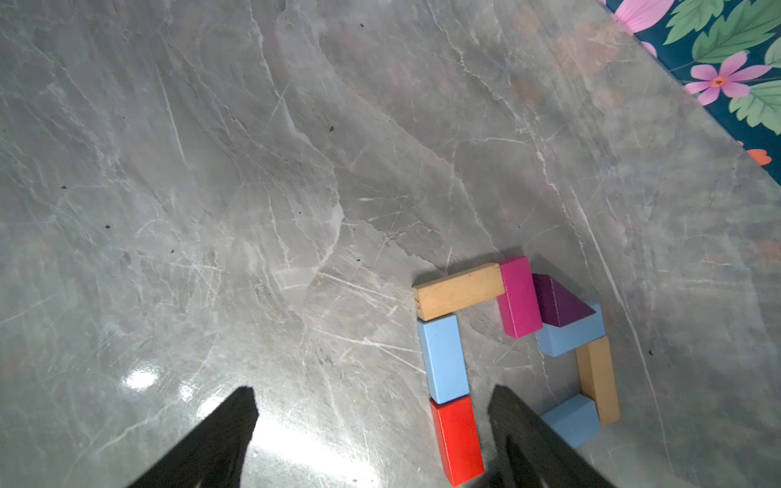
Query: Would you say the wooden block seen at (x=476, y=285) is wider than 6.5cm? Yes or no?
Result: No
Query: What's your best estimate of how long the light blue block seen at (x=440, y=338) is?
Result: 6.1cm
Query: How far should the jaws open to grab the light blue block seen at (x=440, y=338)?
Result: 3.2cm
